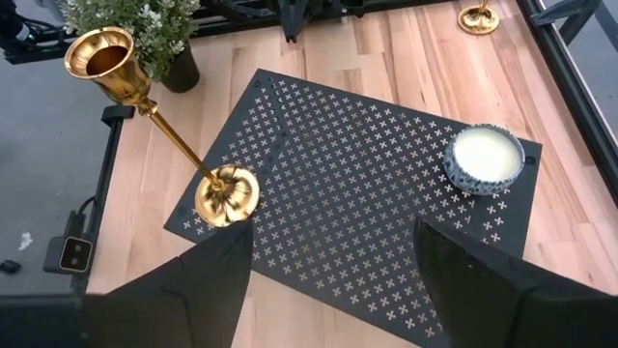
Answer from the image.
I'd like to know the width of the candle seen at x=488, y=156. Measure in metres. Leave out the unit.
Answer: 0.054
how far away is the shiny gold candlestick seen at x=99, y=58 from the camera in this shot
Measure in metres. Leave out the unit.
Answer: 0.157
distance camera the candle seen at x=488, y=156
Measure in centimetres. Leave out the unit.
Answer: 27.0
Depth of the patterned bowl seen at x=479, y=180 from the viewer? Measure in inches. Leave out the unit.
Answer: 10.3
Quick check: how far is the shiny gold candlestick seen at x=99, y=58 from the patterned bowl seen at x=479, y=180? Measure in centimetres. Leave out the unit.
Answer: 27.8
